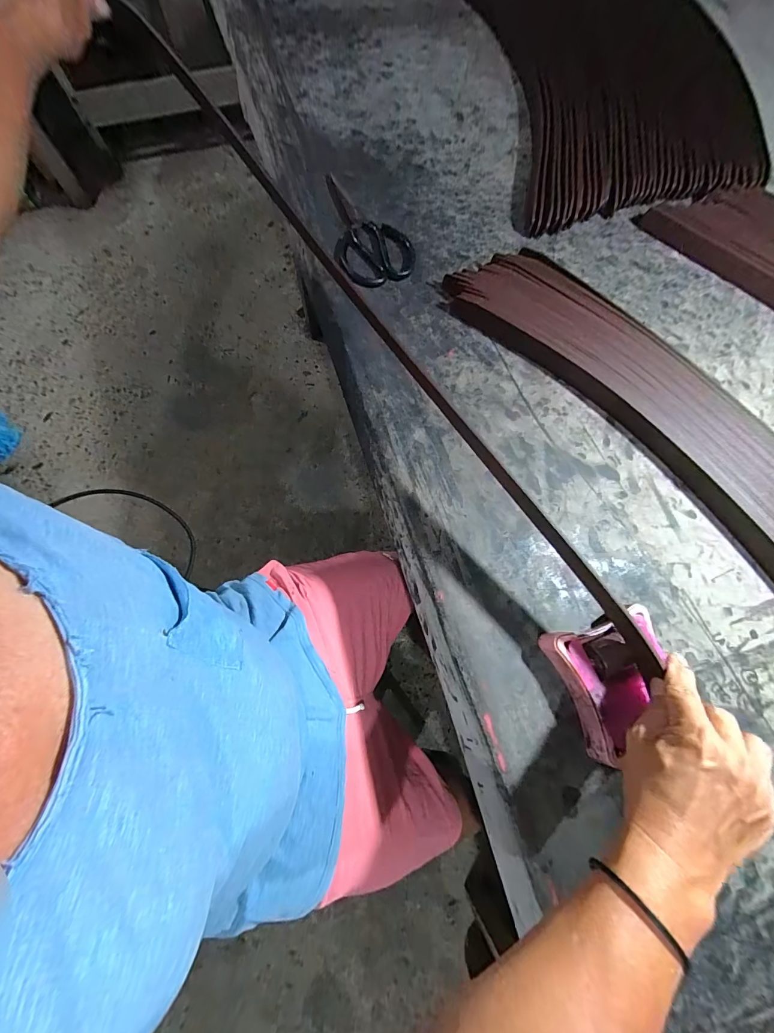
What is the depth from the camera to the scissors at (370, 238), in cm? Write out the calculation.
Edge pixels: (326, 184), (416, 257)
Real span parallel to the image plane ≈ 17.1 cm
Apparent span = √((416 - 326)² + (257 - 184)²) = 116 px
Focal length ≈ 370 px
Depth = focal length · real span / apparent span = 370 · 17.1 / 116 = 54.5 cm
